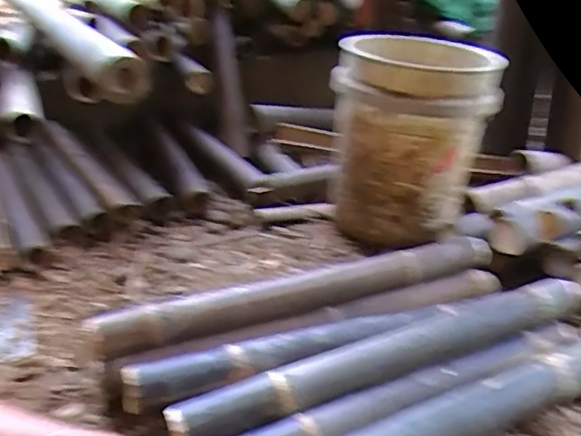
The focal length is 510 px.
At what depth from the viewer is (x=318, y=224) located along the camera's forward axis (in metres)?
1.14

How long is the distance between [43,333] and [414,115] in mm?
738

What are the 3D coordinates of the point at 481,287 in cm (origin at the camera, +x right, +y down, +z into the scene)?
(33.9, 12.3, 89.5)

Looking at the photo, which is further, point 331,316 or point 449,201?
point 449,201

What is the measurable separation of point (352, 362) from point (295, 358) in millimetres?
80

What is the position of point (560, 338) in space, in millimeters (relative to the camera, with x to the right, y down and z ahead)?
(422, 188, 791)

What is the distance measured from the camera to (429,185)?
3.257 ft

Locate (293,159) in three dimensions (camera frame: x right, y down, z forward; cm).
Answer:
(0.8, -15.4, 132.9)

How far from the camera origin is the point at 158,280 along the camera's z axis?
93.8 centimetres

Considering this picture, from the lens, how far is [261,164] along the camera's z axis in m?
1.33

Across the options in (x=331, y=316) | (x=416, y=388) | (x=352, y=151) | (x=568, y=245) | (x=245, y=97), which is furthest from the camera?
(x=245, y=97)

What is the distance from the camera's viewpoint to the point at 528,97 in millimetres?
1338

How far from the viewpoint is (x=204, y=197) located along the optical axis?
1129mm

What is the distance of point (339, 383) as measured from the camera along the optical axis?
0.69 m

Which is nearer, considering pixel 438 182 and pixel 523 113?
pixel 438 182

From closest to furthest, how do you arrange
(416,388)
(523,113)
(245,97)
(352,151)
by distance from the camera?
(416,388) → (352,151) → (523,113) → (245,97)

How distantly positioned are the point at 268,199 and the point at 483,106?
0.48 m

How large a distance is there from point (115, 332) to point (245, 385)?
197 mm

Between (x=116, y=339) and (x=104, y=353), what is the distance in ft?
0.09

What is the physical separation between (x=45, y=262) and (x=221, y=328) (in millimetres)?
424

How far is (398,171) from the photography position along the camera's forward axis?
3.111 ft

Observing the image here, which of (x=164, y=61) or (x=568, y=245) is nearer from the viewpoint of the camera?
(x=568, y=245)

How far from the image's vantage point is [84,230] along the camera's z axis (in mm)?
1028
